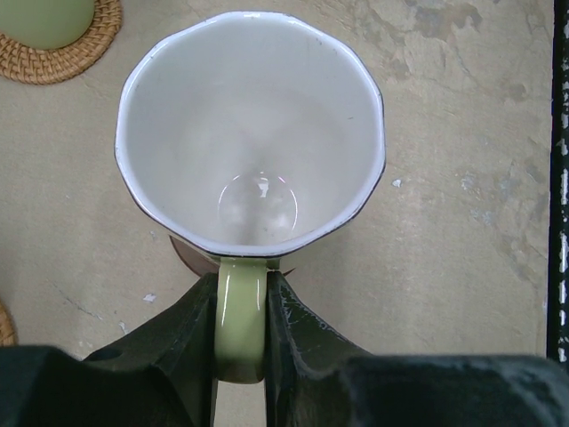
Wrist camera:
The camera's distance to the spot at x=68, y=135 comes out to 235mm.
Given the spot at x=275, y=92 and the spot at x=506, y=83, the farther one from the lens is the spot at x=506, y=83.
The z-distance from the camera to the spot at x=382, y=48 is 265mm.
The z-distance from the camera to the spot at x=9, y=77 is 237mm.
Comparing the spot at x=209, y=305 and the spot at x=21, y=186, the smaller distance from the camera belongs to the spot at x=209, y=305.
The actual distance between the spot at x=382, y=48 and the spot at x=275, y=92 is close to 154mm.
